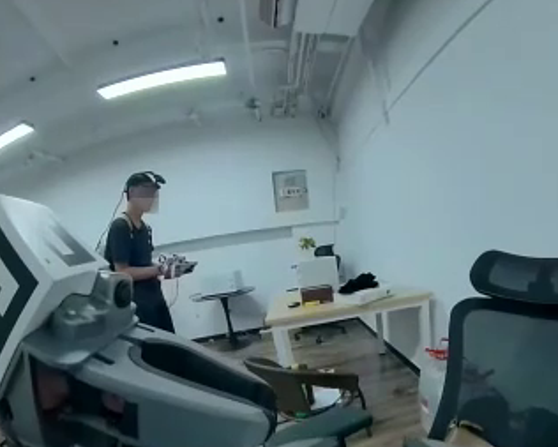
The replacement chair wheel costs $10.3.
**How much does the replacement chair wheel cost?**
The replacement chair wheel costs $10.3.

**Along the viewing direction, how far away is the point at x=202, y=228?**
3.73 m.

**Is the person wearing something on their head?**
Yes, the person is wearing a dark cap or similar headgear.

**What distance separates the point at x=472, y=439 from the camera?**
0.34 m.

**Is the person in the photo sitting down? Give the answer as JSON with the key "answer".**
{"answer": "no"}

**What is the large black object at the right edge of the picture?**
It is an office chair with a mesh back and a headrest.

**What's the camera depth reading for the point at x=345, y=272?**
3.53 m.

